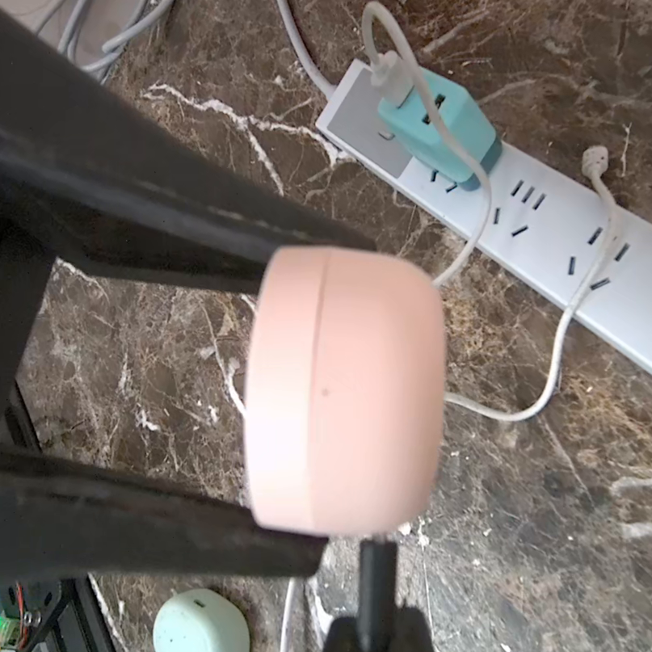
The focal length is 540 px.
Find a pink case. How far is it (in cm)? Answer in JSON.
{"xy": [347, 390], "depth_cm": 6.8}
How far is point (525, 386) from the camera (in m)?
0.26
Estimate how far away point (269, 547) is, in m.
0.08
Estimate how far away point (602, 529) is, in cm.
22.8
